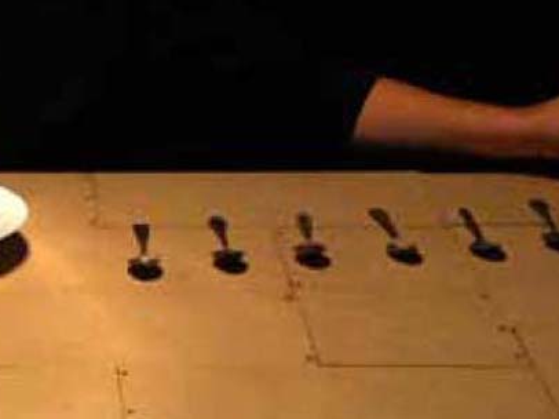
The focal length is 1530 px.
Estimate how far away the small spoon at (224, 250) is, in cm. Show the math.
Edge pixels: (210, 215), (241, 274)
Physical size across the view ≈ 6.9 cm
Apparent size = √((241 − 210)² + (274 − 215)²) = 67 px
Distance from the camera = focal length × physical size ÷ apparent size = 1530 × 6.9 ÷ 67 = 157.6 cm
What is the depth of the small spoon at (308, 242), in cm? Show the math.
Edge pixels: (298, 212), (324, 268)
Physical size across the view ≈ 6.6 cm
Apparent size = √((324 − 298)² + (268 − 212)²) = 62 px
Distance from the camera = focal length × physical size ÷ apparent size = 1530 × 6.6 ÷ 62 = 162.9 cm
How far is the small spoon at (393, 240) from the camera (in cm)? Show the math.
Edge pixels: (368, 208), (416, 265)
Physical size across the view ≈ 7.9 cm
Apparent size = √((416 − 368)² + (265 − 208)²) = 75 px
Distance from the camera = focal length × physical size ÷ apparent size = 1530 × 7.9 ÷ 75 = 161.2 cm
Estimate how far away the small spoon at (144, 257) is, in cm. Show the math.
Edge pixels: (133, 223), (150, 281)
Physical size across the view ≈ 6.3 cm
Apparent size = √((150 − 133)² + (281 − 223)²) = 60 px
Distance from the camera = focal length × physical size ÷ apparent size = 1530 × 6.3 ÷ 60 = 160.7 cm
